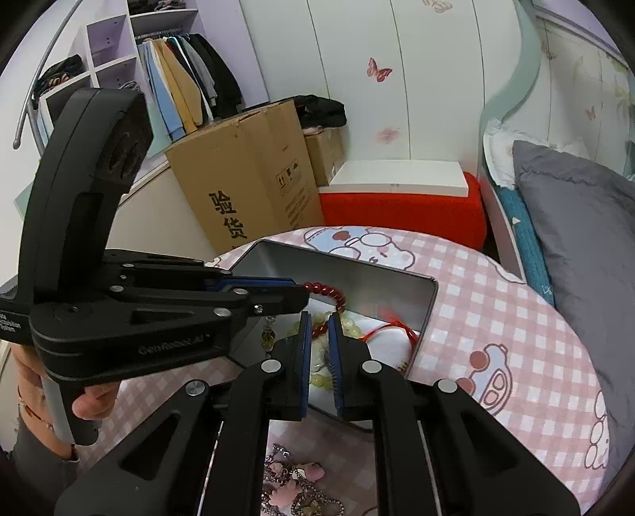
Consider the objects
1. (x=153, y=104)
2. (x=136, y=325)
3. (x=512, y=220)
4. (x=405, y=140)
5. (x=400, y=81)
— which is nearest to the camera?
(x=136, y=325)

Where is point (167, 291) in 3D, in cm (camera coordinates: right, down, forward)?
(-6.6, 1.5, 9.4)

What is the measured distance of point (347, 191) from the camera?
3.540 ft

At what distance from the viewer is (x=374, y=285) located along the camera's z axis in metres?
0.162

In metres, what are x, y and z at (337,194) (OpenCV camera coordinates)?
(0.095, -0.289, 1.081)

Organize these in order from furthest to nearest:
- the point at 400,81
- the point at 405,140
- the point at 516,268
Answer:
the point at 405,140
the point at 400,81
the point at 516,268

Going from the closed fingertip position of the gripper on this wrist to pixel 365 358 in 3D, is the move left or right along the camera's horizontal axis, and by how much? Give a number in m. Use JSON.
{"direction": "right", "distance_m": 0.018}

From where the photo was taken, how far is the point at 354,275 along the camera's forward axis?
6.57 inches

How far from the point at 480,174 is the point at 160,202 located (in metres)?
1.455

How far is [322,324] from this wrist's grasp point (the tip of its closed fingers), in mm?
66

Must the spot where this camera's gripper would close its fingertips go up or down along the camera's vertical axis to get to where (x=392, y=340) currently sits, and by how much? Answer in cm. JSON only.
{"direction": "down", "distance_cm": 2.6}

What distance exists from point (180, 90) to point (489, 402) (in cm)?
127.1

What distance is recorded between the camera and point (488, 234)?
976mm

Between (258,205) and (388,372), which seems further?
(258,205)

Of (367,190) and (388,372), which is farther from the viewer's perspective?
(367,190)

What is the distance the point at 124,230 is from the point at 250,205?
0.493 meters

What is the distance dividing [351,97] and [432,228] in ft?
2.476

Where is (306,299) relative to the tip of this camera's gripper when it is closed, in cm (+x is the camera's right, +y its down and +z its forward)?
(-0.8, -1.1, 2.2)

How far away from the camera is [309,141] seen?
949 mm

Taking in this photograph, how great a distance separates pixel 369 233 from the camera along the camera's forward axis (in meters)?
0.271

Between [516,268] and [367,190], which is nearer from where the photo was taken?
[516,268]

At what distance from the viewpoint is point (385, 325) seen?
7.00 inches

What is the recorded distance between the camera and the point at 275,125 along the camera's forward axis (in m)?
0.717

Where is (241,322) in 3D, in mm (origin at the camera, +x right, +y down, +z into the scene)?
(-34, 29, 105)

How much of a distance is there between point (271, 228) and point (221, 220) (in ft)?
0.778

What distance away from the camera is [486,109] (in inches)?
30.67

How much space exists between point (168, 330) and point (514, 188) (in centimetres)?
108.0
